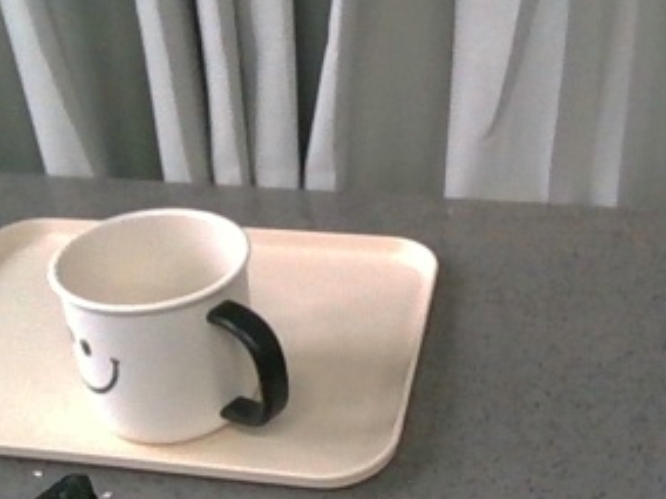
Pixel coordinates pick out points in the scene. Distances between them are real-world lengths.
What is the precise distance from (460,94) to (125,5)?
253mm

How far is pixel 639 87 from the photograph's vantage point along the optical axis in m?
0.613

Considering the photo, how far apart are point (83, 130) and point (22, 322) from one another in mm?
218

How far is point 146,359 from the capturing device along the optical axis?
16.55 inches

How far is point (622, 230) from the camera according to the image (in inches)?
24.83

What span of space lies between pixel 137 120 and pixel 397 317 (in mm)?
307

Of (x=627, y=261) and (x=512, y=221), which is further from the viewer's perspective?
(x=512, y=221)

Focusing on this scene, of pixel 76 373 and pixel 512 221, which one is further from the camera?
pixel 512 221

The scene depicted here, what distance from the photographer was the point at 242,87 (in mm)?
688

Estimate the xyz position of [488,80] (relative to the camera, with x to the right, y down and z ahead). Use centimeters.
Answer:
(10.3, -11.0, 61.4)

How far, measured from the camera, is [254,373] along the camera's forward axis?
46.6 cm

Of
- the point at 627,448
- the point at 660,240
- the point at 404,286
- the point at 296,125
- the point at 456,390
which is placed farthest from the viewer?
the point at 296,125

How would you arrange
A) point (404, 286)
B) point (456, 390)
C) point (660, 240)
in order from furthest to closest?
point (660, 240), point (404, 286), point (456, 390)

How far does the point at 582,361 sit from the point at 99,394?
0.254 metres

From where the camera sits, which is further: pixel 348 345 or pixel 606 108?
pixel 606 108

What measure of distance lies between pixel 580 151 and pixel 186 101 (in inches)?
11.25

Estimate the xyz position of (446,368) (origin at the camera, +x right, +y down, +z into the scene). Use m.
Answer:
(0.062, 0.066, 0.506)

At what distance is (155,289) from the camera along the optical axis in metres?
0.501

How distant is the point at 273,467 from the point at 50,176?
1.287ft

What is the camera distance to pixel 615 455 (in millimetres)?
439

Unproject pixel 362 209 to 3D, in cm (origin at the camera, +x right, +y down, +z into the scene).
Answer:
(2.2, -2.8, 67.6)

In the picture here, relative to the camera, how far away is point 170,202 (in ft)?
2.304

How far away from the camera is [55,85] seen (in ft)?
2.344
